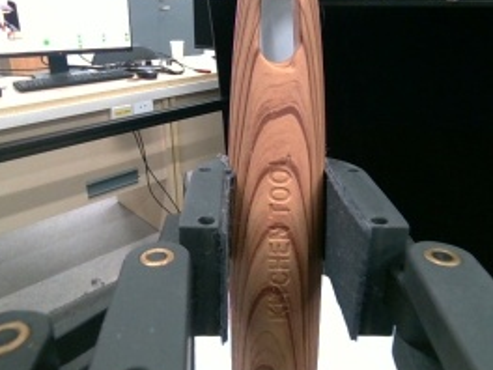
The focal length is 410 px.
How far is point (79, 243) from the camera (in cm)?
175.3
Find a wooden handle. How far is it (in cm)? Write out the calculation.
Location: (275, 152)
Edges: (236, 170), (322, 170)
Apparent size = 322 - 236 = 86 px
Physical size ≈ 2.1 cm
Depth = focal length * physical size / apparent size = 410 * 2.1 / 86 = 10.0 cm
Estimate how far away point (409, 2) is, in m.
1.01
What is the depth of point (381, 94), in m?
1.14
